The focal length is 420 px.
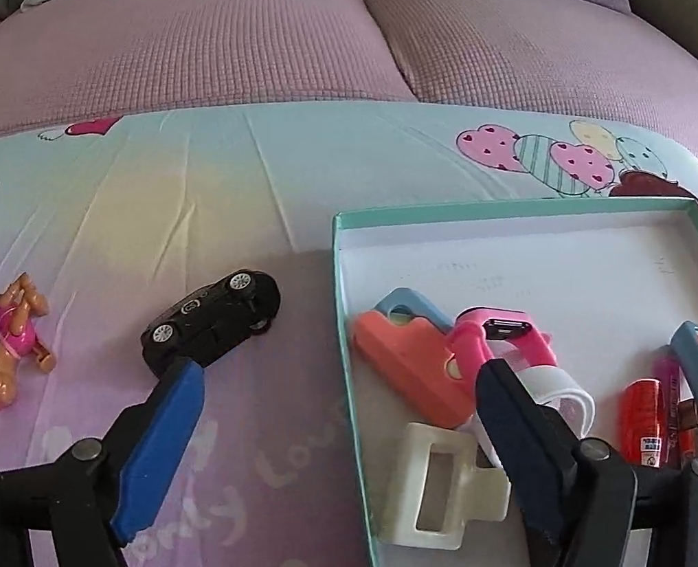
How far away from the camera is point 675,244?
0.260 meters

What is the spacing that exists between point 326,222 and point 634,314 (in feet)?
0.676

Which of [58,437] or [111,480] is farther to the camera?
[58,437]

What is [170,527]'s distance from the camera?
158 mm

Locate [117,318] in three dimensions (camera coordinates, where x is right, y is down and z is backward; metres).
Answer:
(-0.126, 0.021, -0.206)

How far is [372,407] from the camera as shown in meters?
0.193

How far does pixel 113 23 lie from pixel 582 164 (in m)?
0.554

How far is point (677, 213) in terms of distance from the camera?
0.839 feet

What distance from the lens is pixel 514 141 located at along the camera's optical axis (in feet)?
1.023

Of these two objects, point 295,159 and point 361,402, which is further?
point 295,159

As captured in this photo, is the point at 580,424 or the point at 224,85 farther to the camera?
the point at 224,85

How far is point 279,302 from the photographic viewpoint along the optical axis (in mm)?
215

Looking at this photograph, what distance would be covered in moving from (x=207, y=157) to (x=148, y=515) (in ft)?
0.831

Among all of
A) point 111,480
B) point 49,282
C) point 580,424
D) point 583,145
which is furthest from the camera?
point 583,145

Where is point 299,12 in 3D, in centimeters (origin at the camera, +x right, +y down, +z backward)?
(-5.8, -32.8, -43.6)

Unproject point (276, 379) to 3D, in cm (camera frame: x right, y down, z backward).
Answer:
(-3.5, 4.7, -20.1)

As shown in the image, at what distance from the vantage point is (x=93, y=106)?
1.057 ft

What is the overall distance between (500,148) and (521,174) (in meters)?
0.032

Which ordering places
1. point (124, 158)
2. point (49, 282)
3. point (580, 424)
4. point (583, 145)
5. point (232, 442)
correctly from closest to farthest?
point (580, 424) < point (232, 442) < point (49, 282) < point (124, 158) < point (583, 145)

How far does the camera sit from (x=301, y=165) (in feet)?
0.904

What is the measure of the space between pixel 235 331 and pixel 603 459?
0.172m

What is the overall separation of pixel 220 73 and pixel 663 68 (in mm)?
668

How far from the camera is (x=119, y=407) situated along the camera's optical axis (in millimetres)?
183
